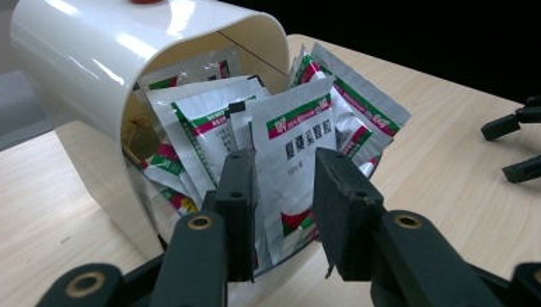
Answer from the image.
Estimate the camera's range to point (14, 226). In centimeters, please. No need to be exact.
About 31cm
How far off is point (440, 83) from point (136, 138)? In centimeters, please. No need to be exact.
About 53cm
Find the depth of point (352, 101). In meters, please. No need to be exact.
About 0.17m
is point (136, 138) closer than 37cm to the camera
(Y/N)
Y
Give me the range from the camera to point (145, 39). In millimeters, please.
About 140mm
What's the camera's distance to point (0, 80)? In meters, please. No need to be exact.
About 1.77m
